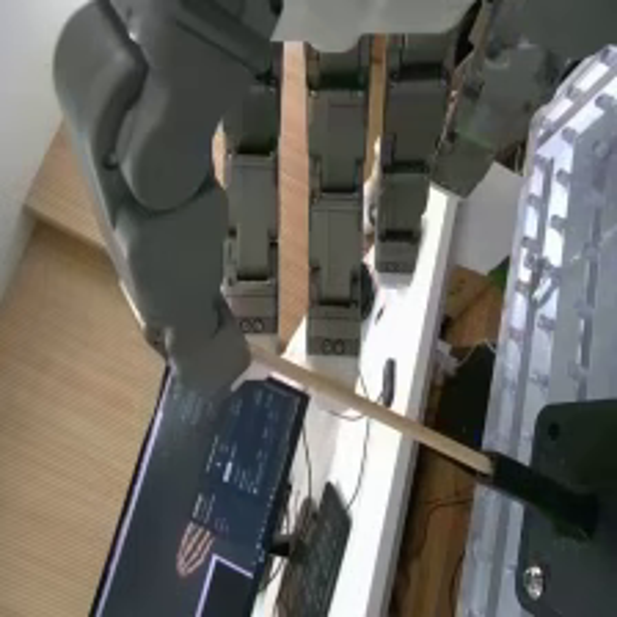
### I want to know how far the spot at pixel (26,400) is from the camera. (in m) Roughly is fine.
2.28

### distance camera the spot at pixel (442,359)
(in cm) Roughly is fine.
101

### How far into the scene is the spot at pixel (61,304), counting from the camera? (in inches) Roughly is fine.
95

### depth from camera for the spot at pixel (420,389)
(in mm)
533

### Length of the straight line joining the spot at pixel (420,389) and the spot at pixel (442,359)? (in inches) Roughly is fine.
20

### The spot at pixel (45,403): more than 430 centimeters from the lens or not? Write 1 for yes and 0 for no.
0

